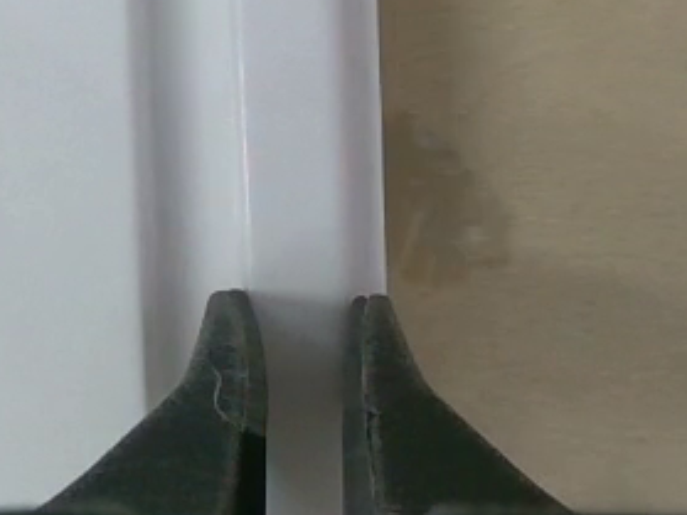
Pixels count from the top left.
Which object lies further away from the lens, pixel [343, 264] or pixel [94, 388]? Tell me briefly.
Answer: Pixel [94, 388] lies farther out.
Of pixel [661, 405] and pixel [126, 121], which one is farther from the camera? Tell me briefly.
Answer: Pixel [661, 405], by depth.
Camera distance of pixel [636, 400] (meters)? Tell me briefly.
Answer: That's 0.192 meters.
